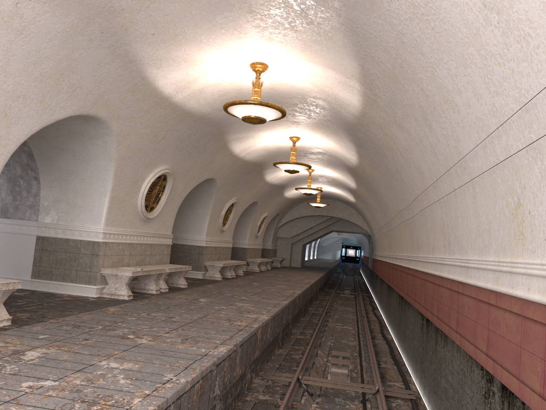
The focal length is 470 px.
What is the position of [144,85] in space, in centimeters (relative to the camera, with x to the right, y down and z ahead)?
(-196, -183, 723)

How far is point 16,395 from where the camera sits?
326 cm

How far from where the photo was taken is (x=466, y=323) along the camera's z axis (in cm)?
481

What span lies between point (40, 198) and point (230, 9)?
5.23 metres

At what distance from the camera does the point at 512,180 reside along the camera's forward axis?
3473 millimetres

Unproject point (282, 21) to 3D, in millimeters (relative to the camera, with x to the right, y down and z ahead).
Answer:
(116, -2284, 5880)

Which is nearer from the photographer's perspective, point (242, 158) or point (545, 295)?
point (545, 295)

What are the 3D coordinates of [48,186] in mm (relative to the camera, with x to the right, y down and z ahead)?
(-4091, -345, 8628)

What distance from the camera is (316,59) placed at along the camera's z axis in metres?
6.74

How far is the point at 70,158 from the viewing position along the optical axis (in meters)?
8.31

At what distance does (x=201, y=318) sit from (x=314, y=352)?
366 centimetres

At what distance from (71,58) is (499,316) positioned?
5.42 metres

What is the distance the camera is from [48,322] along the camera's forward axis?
5.78m

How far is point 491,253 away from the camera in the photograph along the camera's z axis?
13.4 ft

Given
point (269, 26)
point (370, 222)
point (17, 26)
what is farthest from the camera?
point (370, 222)

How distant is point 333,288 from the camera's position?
92.6 ft

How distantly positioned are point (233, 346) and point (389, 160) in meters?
5.03

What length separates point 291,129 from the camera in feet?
37.7

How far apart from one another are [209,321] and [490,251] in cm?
417

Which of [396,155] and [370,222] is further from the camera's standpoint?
[370,222]

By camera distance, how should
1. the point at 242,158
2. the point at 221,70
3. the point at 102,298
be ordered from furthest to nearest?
the point at 242,158
the point at 102,298
the point at 221,70

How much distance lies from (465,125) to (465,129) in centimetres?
6

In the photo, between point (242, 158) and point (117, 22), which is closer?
point (117, 22)
